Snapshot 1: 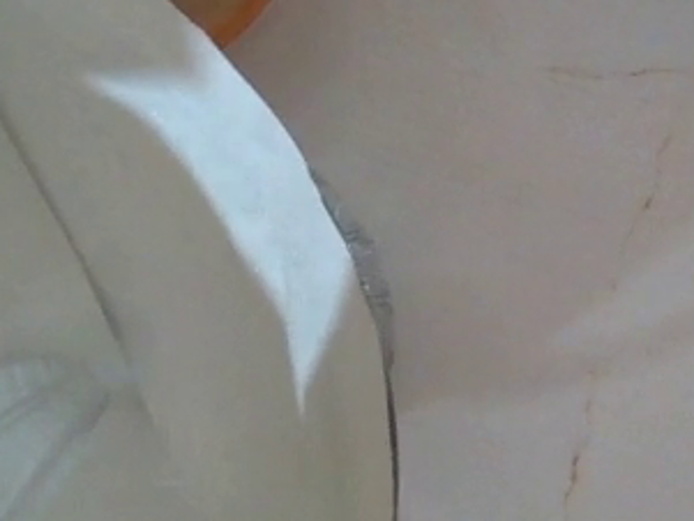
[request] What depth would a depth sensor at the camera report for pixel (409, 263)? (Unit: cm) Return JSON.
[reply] {"answer_cm": 25.3}
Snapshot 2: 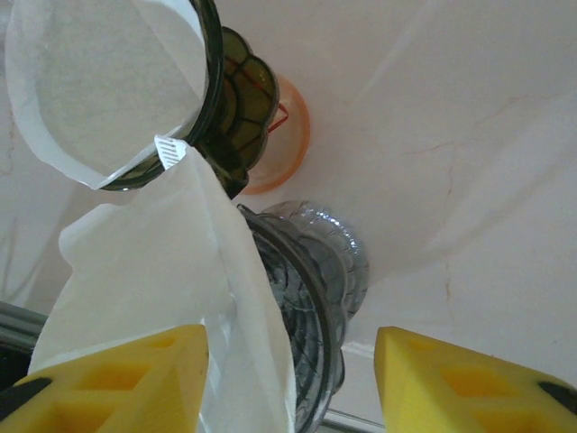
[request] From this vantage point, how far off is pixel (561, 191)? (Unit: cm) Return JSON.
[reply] {"answer_cm": 24.3}
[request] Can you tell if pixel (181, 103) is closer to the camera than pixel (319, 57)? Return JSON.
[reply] {"answer": true}
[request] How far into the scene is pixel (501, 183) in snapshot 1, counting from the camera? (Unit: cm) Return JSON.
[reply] {"answer_cm": 25.2}
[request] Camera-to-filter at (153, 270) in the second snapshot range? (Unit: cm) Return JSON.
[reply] {"answer_cm": 12.2}
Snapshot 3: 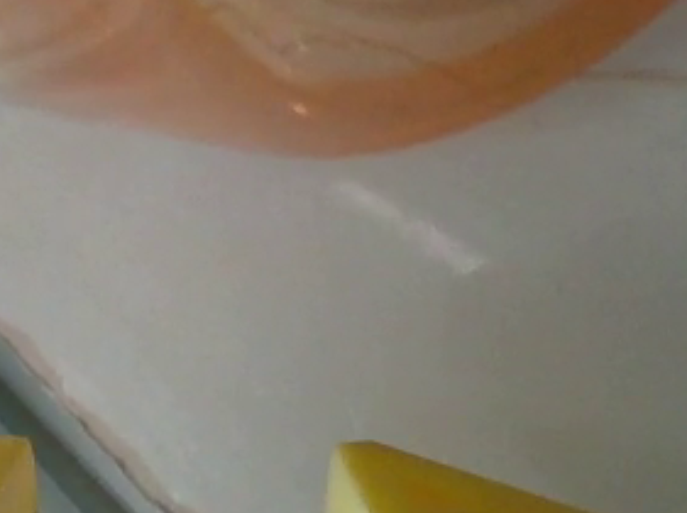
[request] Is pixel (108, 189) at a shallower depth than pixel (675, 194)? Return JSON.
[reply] {"answer": false}
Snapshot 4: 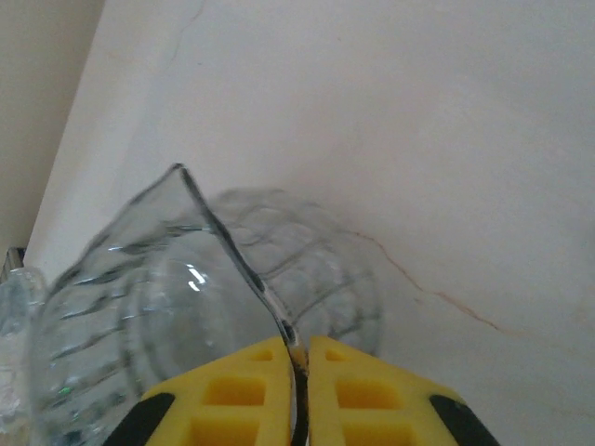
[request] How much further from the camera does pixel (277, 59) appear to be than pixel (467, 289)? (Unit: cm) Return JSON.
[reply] {"answer_cm": 7.5}
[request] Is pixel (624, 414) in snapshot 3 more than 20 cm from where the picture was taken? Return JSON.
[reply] {"answer": false}
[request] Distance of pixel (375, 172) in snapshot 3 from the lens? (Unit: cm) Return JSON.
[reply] {"answer_cm": 11.0}
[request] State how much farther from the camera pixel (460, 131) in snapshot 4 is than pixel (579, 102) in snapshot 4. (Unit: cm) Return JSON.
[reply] {"answer_cm": 2.4}
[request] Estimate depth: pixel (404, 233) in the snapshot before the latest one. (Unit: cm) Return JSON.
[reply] {"answer_cm": 10.9}
